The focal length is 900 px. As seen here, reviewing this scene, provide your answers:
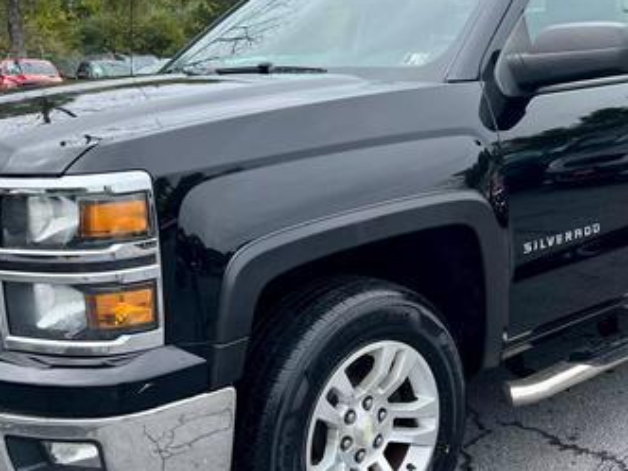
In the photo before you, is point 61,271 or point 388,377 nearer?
point 61,271

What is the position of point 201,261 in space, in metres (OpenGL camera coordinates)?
(-0.27, -0.06, -2.23)

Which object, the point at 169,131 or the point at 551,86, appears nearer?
the point at 169,131

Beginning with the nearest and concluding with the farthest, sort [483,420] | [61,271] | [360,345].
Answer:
1. [61,271]
2. [360,345]
3. [483,420]

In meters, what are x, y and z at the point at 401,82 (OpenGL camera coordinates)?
(0.28, 0.49, -2.87)

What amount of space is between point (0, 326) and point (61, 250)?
26cm

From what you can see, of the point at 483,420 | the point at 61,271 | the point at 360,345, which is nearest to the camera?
the point at 61,271

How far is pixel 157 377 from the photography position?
2174 mm

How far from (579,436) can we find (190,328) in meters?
1.99

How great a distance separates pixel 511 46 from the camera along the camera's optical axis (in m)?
3.02

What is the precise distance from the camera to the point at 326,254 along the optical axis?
2443 millimetres

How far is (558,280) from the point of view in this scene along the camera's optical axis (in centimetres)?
315

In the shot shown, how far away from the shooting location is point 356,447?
2654mm

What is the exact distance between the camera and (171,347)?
221cm

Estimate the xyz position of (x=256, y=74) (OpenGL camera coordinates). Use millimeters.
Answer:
(-208, 582, -3263)

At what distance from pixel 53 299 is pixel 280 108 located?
78 centimetres

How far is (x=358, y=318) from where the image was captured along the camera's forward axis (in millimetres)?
2514

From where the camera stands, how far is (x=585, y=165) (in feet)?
10.2

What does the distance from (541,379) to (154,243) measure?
1.56 m

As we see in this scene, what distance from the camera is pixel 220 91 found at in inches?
108

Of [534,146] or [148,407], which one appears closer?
[148,407]

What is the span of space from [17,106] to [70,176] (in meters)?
0.73

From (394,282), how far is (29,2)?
3844cm
